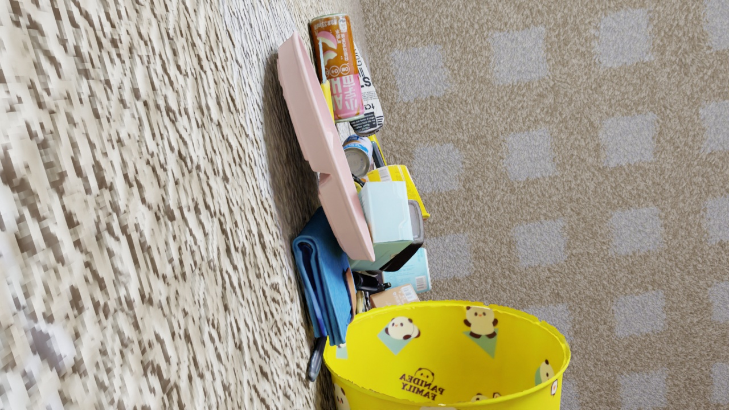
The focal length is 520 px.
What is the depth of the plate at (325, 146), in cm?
50.7
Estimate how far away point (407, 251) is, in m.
0.746
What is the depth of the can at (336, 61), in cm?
74.9
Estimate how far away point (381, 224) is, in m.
0.642
